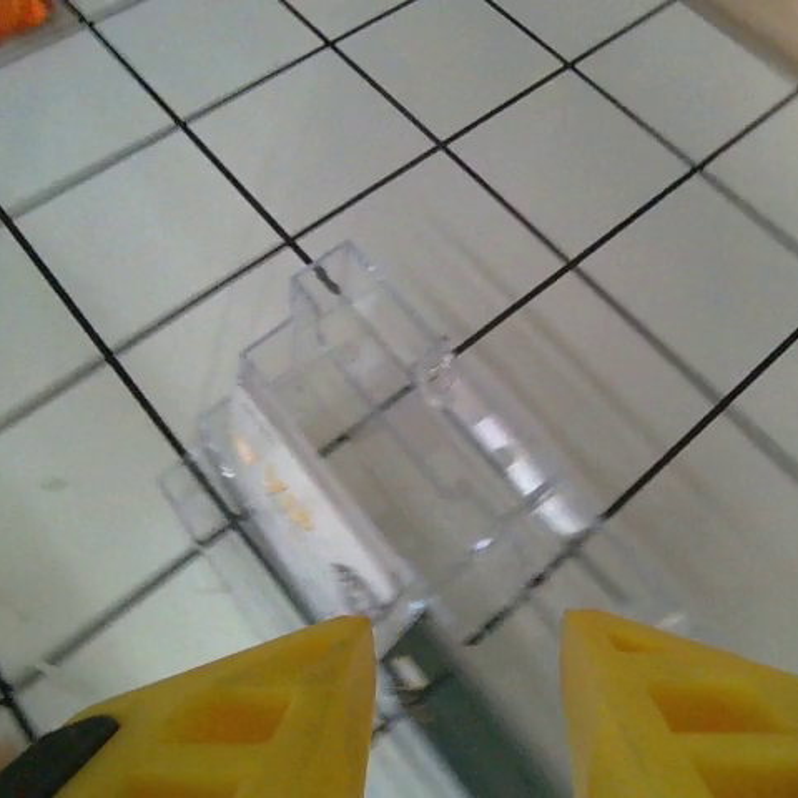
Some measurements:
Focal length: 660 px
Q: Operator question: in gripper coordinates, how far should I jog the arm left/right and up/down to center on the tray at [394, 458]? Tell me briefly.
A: Go 27 mm to the left and 74 mm down.
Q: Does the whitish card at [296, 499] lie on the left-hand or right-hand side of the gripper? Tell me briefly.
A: From what I can see, left.
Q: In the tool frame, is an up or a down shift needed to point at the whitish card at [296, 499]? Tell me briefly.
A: It's down.
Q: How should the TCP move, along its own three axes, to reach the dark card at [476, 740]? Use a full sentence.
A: The gripper should go 5 mm to the right, 100 mm down and 59 mm forward.
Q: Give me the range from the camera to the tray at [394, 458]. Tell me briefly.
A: Roughly 284 mm.
